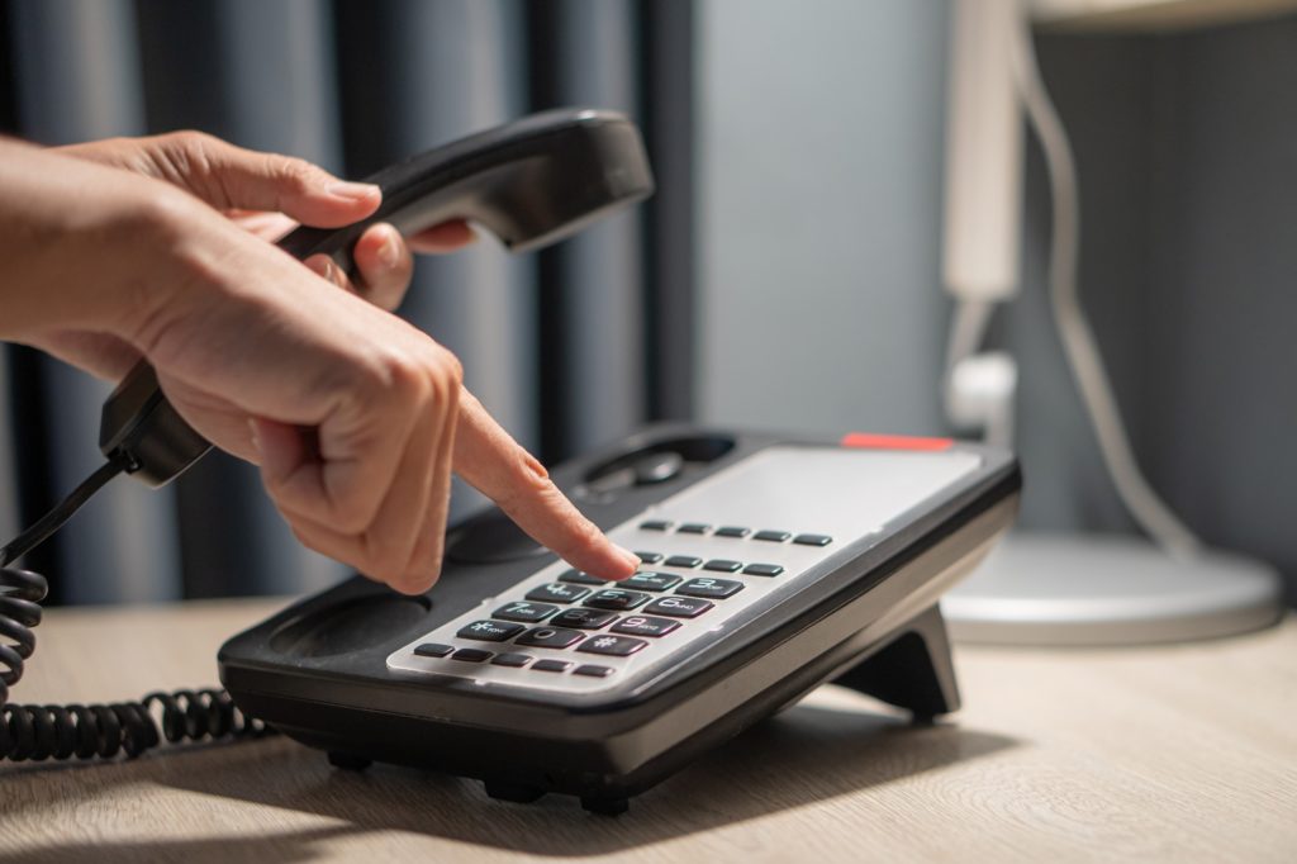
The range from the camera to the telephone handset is 69 cm.
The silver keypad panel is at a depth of 59 cm.
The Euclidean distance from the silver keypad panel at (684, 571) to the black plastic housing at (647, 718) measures 8 cm.
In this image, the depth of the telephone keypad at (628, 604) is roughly 57 cm.
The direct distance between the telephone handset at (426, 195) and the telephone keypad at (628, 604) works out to 19 cm.
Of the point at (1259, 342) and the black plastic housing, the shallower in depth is the black plastic housing.
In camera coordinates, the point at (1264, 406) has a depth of 87 cm.
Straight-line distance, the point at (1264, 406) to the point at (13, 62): 53 cm.
